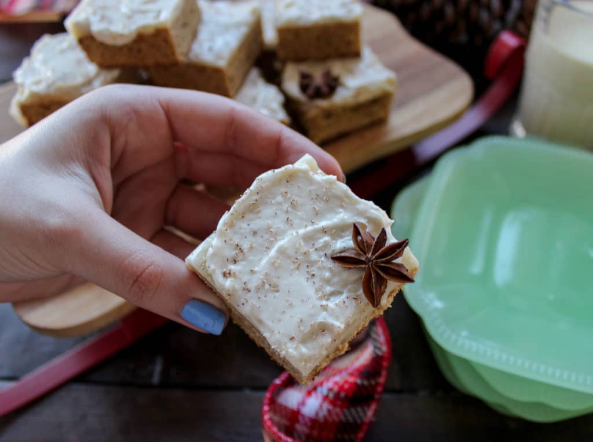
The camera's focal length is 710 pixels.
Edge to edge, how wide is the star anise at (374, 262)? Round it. About 2 centimeters
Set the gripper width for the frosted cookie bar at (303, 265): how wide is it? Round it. About 6 centimeters
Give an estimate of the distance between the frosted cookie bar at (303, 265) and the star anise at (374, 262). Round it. About 2 centimeters
